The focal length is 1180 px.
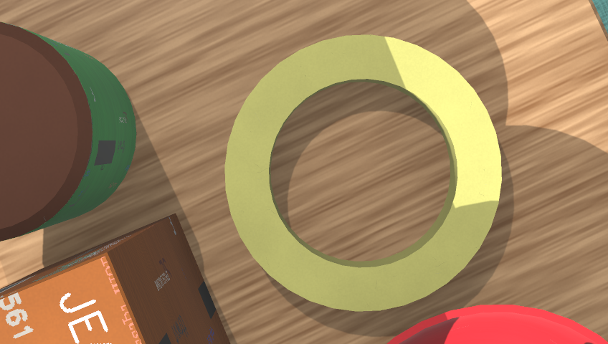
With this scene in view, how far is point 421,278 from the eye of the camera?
0.474 metres

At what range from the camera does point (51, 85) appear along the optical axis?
38.6cm

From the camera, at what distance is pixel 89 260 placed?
324 mm

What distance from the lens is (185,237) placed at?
49.3cm

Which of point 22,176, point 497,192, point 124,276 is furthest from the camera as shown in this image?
point 497,192

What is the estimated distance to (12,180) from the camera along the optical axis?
15.23 inches

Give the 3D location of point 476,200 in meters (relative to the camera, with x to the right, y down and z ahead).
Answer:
(0.069, 0.011, 0.473)

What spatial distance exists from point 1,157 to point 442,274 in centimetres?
18.4

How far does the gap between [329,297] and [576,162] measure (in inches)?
4.74

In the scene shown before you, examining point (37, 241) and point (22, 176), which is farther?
point (37, 241)

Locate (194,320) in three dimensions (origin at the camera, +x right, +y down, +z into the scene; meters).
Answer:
(-0.040, 0.054, 0.427)

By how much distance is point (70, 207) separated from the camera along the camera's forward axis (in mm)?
409

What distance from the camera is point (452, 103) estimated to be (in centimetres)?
47.2

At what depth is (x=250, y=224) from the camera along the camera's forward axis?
1.553 feet

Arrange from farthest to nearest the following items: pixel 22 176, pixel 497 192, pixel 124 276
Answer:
pixel 497 192
pixel 22 176
pixel 124 276

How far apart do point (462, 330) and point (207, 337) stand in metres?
0.106

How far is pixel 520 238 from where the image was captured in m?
0.497

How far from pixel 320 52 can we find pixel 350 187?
6.1 cm

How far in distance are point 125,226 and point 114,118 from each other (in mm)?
74

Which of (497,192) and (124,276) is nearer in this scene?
(124,276)

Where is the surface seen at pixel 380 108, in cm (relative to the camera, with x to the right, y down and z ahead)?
(3.2, -2.7, 49.6)
